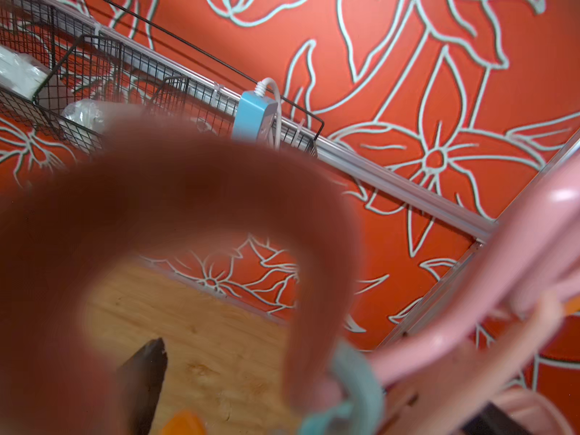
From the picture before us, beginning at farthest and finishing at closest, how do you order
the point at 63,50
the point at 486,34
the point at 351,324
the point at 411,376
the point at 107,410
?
the point at 351,324
the point at 63,50
the point at 486,34
the point at 411,376
the point at 107,410

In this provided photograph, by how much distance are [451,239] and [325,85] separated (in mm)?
376

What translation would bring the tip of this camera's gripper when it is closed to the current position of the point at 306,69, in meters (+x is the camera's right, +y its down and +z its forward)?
(0.029, -0.272, 0.292)

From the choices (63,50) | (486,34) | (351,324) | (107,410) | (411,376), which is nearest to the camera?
(107,410)

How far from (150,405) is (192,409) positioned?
389 millimetres

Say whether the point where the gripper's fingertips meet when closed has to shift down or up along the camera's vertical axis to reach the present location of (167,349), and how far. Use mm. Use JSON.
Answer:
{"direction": "down", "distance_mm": 173}

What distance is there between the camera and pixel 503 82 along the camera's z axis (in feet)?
1.235

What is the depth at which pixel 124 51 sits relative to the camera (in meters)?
0.364

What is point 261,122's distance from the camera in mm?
276

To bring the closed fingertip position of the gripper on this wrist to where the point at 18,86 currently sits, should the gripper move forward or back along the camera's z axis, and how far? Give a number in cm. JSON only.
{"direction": "forward", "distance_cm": 16.1}

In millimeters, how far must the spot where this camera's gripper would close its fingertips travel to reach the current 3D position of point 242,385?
431

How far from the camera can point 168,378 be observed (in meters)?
0.404

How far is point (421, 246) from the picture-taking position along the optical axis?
515 millimetres

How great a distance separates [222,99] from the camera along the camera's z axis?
0.385m

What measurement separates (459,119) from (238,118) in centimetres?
36.3

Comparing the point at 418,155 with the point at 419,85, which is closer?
the point at 419,85

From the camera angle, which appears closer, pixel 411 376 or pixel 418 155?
pixel 411 376

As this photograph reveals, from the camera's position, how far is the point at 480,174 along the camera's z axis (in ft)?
1.439

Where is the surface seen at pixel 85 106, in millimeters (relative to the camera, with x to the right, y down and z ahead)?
(-259, -131, 296)

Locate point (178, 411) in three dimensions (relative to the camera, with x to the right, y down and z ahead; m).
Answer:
(-0.172, 0.279, 0.375)

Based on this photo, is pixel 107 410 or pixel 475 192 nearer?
pixel 107 410

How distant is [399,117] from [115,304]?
0.602 metres

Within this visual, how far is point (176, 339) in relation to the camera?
457 millimetres

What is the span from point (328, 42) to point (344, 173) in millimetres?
200

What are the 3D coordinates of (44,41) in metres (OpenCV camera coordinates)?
(-0.415, -0.277, 0.390)

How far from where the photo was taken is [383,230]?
505 millimetres

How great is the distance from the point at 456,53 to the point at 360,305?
1.593 feet
